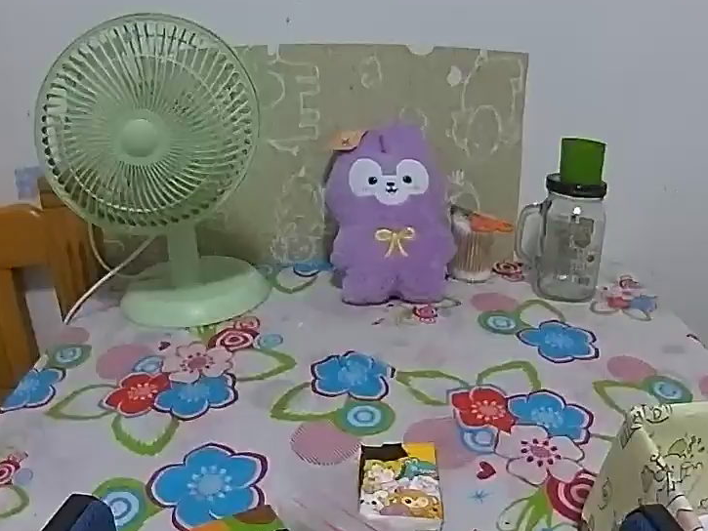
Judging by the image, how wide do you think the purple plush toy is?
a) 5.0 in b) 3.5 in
a)

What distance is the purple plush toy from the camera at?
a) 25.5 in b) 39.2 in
a)

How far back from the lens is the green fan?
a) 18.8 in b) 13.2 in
a)

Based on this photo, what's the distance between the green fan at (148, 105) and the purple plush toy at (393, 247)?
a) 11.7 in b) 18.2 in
a)

